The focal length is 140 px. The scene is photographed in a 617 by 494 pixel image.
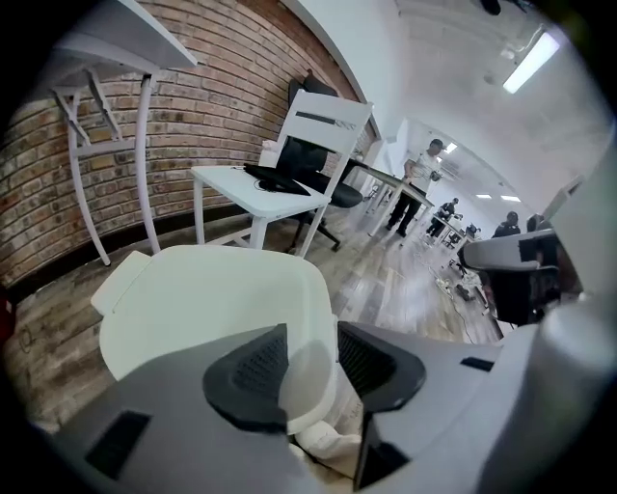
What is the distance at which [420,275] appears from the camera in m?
1.412

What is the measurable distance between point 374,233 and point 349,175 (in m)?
1.121

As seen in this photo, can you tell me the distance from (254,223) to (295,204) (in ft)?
0.422

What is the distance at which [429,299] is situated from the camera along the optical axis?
3.530ft

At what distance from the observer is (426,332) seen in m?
0.741

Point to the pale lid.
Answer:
(198, 304)

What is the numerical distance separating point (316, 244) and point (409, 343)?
101.2 centimetres

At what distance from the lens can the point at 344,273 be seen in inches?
36.38

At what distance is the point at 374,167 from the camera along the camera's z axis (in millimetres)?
2497

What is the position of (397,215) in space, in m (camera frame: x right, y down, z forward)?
(1.552, -0.584, 2.321)

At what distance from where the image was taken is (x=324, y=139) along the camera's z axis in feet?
1.658

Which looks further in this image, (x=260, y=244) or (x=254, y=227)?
(x=260, y=244)

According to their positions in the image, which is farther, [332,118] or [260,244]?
[332,118]

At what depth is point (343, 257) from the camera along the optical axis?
1.075m

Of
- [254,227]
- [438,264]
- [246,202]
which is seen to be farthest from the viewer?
[438,264]

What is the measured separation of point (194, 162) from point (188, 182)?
0.368 ft

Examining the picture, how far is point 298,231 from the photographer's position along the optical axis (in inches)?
35.00

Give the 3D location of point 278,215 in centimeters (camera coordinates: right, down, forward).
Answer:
(-7.6, -7.8, 33.4)
